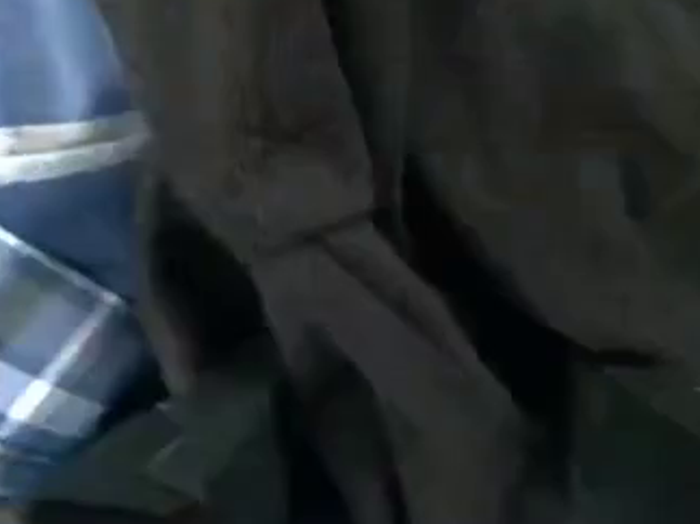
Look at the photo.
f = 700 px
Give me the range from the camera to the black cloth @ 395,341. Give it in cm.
roughly 8.9 centimetres
